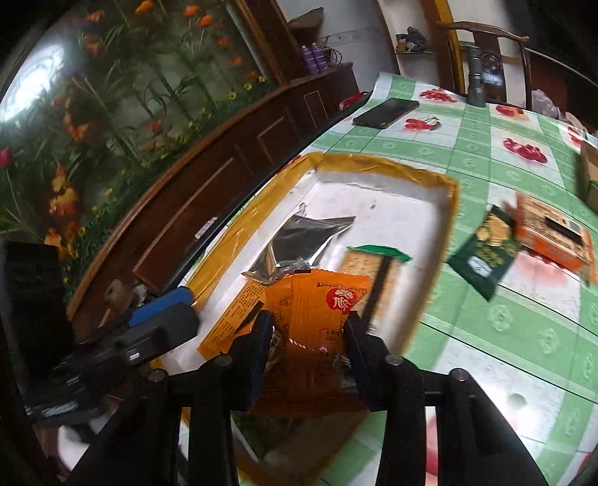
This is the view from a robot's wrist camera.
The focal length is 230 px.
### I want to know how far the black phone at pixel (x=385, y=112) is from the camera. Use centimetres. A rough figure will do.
~37 cm

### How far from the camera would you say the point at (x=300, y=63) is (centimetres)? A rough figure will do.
~107 cm

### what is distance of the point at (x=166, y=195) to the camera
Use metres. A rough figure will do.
~0.79 m

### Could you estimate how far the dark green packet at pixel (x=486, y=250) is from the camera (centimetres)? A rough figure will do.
~15 cm

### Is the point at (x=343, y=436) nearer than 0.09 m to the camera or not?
no

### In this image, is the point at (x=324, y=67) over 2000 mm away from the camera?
no

